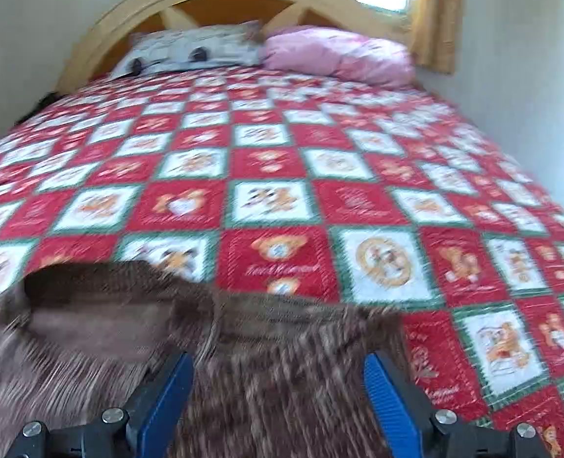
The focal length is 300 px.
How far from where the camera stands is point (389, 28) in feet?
3.790

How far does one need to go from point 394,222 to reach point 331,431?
21.8 cm

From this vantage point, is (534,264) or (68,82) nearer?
(534,264)

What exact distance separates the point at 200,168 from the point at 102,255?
167 mm

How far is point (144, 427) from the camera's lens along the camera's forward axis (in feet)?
0.197

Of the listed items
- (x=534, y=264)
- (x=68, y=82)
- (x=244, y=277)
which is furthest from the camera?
(x=68, y=82)

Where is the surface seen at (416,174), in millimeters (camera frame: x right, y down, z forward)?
(190, -83, 398)

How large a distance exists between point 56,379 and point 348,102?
0.738m

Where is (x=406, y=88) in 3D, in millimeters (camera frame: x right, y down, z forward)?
(469, -556, 1000)

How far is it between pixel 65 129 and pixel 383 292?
28.09 inches

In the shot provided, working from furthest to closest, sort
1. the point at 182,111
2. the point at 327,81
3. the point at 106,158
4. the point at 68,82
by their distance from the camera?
the point at 68,82 → the point at 327,81 → the point at 182,111 → the point at 106,158

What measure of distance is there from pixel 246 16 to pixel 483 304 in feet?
4.709

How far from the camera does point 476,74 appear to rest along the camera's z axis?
1380 mm

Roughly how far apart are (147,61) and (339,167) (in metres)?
1.028

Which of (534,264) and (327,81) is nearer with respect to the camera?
(534,264)

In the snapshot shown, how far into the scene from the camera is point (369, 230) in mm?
271

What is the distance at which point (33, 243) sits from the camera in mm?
223

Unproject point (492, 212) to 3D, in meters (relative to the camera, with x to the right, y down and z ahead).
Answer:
(0.292, -0.035, 0.348)

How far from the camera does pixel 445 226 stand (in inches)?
11.74

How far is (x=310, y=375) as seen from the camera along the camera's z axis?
5.93 inches

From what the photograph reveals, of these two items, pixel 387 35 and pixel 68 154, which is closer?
pixel 68 154

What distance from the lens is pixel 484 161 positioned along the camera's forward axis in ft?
1.705

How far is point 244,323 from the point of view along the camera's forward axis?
17.7 centimetres
